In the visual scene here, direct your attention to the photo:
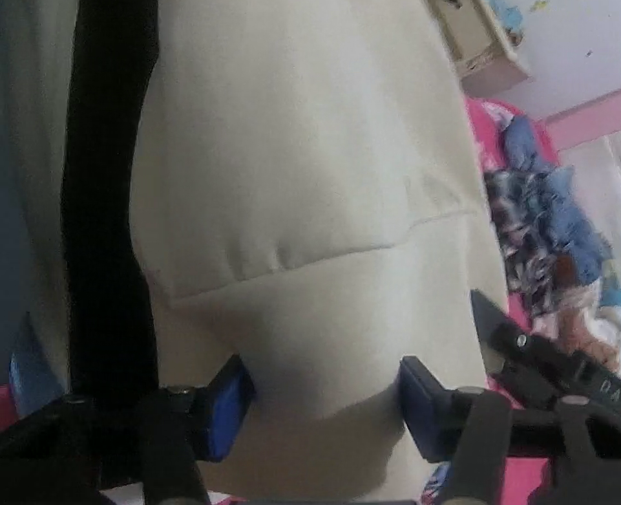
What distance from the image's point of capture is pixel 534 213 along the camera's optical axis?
73.3cm

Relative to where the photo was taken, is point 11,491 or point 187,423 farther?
point 187,423

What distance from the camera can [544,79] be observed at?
1489mm

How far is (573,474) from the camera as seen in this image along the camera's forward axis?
6.2 cm

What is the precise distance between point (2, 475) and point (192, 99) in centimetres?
9.4

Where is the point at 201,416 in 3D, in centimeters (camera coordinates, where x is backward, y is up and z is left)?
(-9.3, -3.3, 2.2)

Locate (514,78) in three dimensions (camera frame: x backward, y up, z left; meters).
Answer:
(-1.428, 0.578, -0.670)

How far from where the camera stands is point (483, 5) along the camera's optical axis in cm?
120.0

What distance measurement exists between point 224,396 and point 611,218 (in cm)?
158.7

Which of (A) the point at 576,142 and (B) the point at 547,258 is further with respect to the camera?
(A) the point at 576,142

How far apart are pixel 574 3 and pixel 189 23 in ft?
5.82

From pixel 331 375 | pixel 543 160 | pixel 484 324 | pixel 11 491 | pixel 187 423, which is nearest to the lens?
pixel 11 491

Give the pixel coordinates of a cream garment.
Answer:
(294, 125)

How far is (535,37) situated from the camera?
1.48 meters

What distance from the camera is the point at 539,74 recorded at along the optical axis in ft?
4.90

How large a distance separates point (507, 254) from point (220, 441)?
69.4 centimetres

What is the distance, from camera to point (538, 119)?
1.50 metres

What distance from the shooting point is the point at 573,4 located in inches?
53.79
